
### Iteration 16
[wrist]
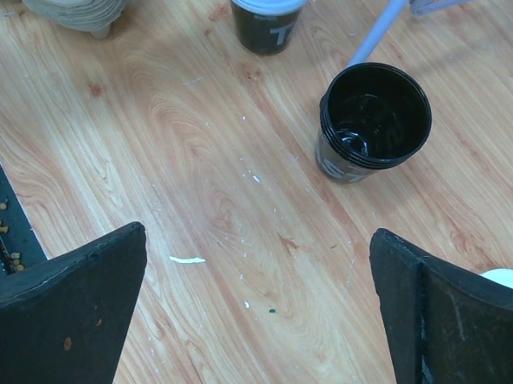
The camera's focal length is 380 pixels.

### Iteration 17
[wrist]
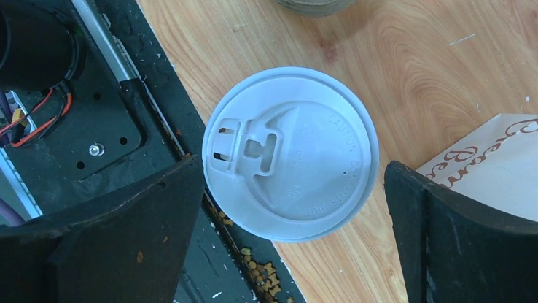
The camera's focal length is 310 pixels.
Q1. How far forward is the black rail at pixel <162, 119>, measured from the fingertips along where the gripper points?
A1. 9.3 cm

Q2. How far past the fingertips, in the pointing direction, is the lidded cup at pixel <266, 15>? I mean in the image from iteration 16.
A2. 26.6 cm

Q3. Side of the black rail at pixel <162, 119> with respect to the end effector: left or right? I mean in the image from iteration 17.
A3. Left

